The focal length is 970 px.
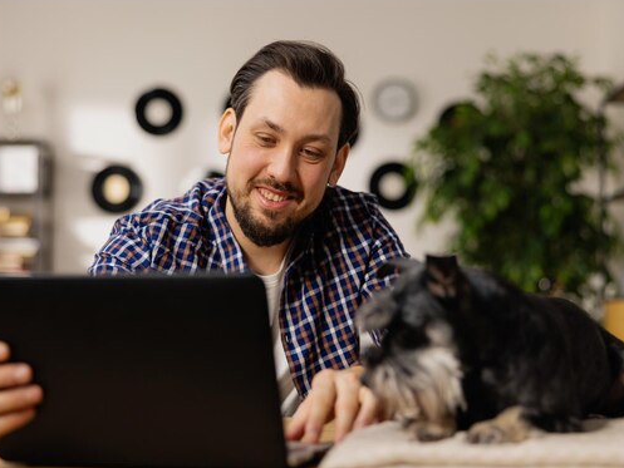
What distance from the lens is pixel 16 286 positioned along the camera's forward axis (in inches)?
35.8

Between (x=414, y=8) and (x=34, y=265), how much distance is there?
121 inches

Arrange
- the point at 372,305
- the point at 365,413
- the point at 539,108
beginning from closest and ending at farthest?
the point at 372,305, the point at 365,413, the point at 539,108

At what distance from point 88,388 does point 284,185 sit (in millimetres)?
960

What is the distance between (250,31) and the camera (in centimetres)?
663

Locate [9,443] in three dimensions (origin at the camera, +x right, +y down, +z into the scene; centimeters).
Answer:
(-31, 21, 99)

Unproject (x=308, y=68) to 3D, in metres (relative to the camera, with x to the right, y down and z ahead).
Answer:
(-0.01, -0.33, 1.94)

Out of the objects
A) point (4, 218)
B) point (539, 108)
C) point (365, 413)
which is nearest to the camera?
point (365, 413)

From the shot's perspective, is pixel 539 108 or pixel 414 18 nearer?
pixel 539 108

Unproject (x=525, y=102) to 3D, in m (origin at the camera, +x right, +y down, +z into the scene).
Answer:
(1.15, -0.71, 5.24)

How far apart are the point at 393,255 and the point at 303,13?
190 inches

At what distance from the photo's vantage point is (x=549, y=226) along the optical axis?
507cm

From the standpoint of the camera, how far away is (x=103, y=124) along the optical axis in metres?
6.63

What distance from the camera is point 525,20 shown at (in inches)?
260

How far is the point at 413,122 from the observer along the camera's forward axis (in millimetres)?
6608

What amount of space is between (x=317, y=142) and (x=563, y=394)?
101 cm

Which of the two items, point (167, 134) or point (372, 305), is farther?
point (167, 134)

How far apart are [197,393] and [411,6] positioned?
6.03m

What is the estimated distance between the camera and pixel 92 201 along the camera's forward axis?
6617 mm

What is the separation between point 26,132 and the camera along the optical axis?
6679 millimetres

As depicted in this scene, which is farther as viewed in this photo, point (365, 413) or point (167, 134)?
point (167, 134)

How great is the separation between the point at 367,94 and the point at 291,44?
15.2 feet

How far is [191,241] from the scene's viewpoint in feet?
6.38
